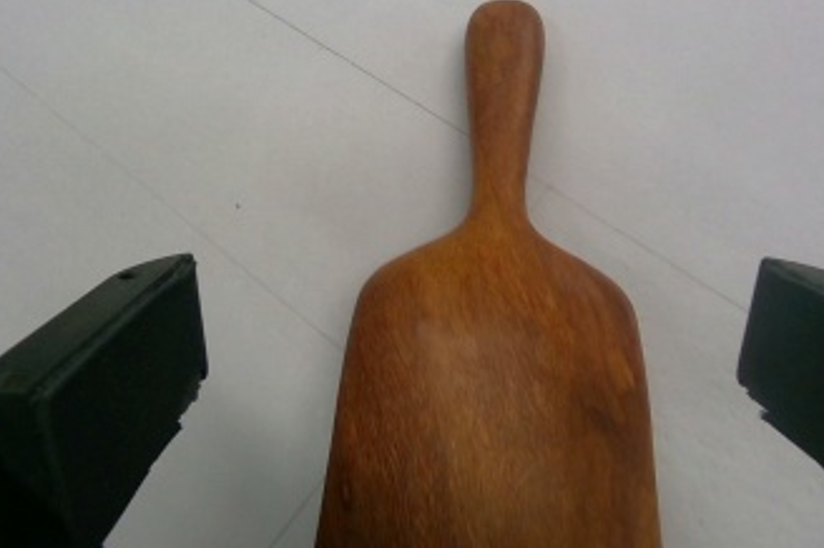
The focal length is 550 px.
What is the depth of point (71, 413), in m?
0.060
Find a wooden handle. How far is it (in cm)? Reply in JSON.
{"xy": [506, 38], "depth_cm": 20.0}
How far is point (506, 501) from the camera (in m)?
0.127
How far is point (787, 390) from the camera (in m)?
0.083
